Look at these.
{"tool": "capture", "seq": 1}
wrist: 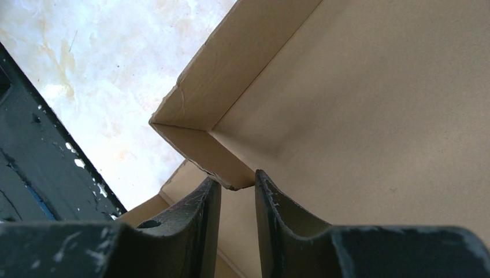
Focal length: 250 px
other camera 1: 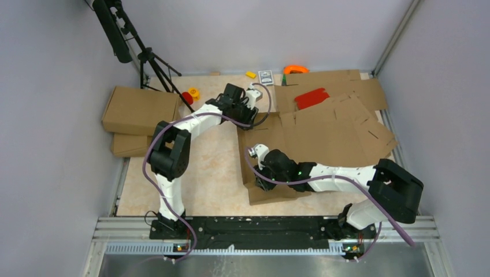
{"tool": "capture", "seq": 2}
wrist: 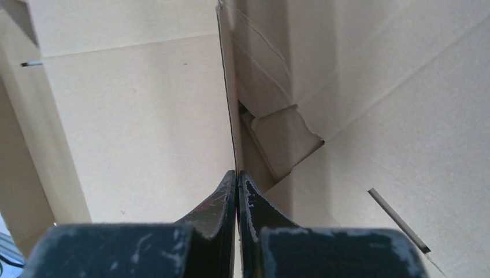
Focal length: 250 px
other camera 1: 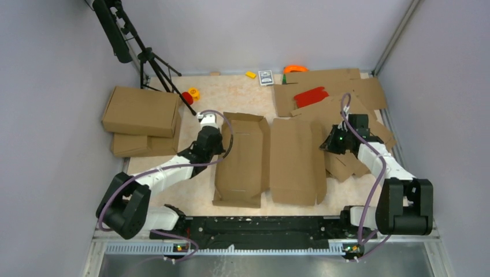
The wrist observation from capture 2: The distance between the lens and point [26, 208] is fifteen inches.
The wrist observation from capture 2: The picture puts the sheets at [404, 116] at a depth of five inches.
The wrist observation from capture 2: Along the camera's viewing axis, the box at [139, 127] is nine inches out.
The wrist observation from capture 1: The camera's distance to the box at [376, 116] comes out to six inches.
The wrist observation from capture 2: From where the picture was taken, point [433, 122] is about five inches away.
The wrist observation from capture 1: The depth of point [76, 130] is nine inches.
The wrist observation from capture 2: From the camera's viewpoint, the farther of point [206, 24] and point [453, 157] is point [206, 24].
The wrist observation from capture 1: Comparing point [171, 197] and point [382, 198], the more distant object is point [171, 197].
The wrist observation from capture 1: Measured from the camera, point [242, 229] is eight inches away.
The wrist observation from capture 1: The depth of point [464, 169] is six inches.
